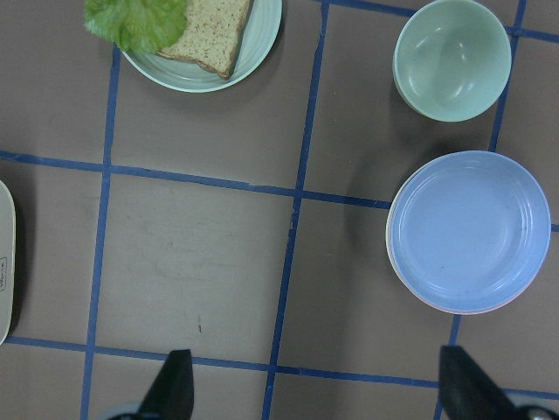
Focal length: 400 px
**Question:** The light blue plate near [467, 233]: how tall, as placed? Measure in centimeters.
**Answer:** 3.3 cm

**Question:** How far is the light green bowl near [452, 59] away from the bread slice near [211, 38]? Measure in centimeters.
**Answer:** 29.6 cm

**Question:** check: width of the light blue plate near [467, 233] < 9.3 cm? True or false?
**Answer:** false

